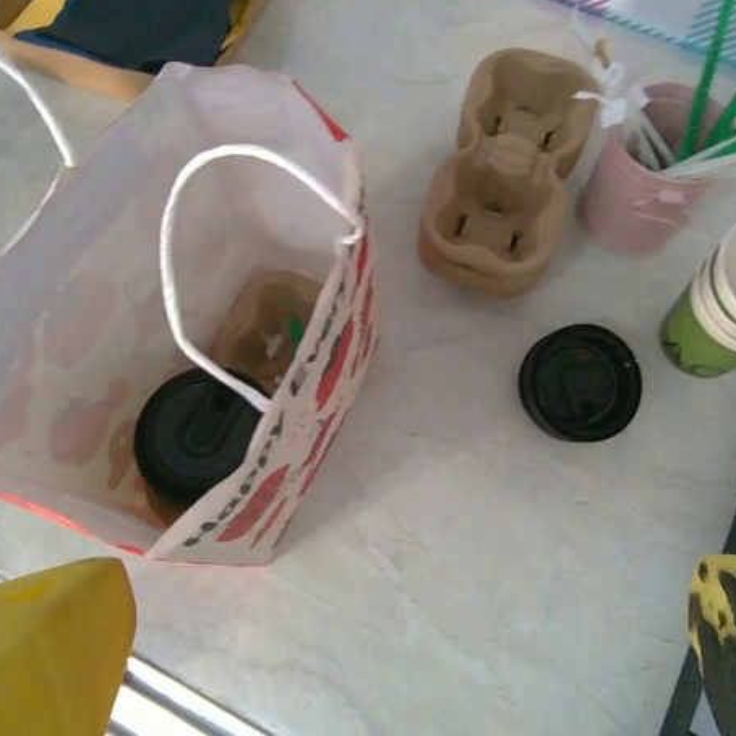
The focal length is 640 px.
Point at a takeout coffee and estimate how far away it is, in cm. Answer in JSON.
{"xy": [198, 432], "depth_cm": 38.1}
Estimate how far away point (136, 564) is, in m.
0.480
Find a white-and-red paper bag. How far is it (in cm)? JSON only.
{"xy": [302, 397], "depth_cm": 29.1}
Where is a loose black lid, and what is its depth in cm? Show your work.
Location: (581, 383)
Edges: (517, 383), (641, 383)
Size in the image = 641 - 517 = 124 px
Real size ≈ 9.4 cm
Distance = focal length * real size / size in the image = 640 * 9.4 / 124 = 48.5 cm
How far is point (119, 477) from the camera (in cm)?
44.2
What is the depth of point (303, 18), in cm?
66.4
